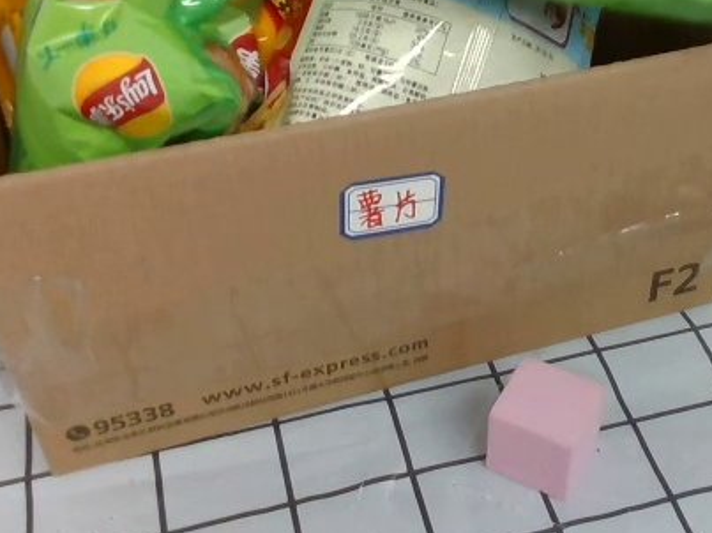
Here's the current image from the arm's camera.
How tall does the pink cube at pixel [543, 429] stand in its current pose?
3.7 cm.
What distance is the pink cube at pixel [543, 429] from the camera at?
41.0 cm.
